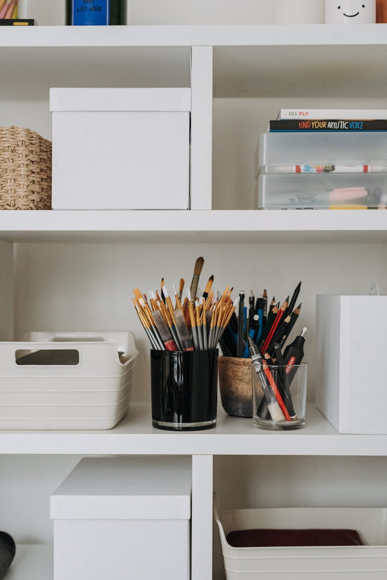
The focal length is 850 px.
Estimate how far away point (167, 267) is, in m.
1.353
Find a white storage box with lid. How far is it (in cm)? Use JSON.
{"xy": [120, 148], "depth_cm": 111.3}
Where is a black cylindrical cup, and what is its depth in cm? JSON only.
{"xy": [184, 389], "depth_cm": 111.5}
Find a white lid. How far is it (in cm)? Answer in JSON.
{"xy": [125, 490], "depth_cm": 110.1}
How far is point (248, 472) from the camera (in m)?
1.334
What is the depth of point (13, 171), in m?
1.122
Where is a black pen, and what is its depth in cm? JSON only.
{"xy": [240, 325], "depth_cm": 120.4}
